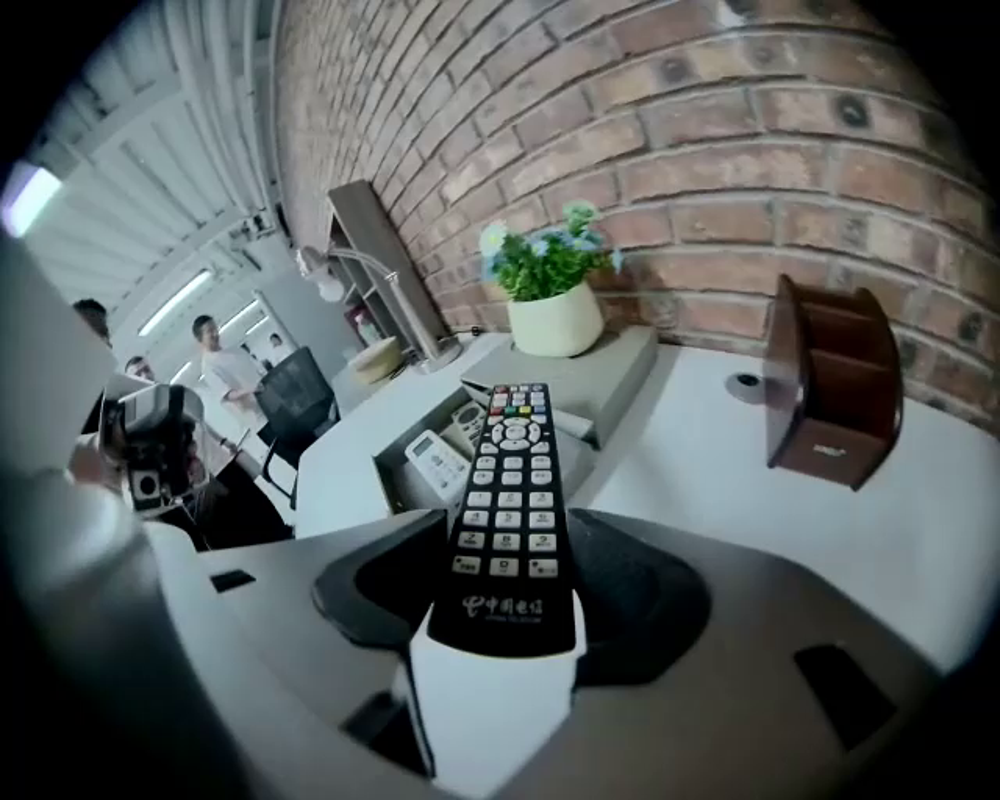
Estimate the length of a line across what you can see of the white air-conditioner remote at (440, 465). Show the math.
True size: about 5.0 cm
Edges: (425, 480), (455, 451)
Apparent size = sqrt((455 - 425)^2 + (480 - 451)^2) = 42 px
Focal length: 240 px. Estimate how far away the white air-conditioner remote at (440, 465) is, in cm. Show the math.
Distance from the camera = focal length * true size / apparent size = 240 * 5.0 / 42 = 28.6 cm
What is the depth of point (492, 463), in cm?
12.1
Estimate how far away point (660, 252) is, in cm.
24.5
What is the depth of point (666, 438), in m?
0.212
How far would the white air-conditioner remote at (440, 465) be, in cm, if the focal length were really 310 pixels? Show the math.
Distance from the camera = focal length * true size / apparent size = 310 * 5.0 / 42 = 36.9 cm
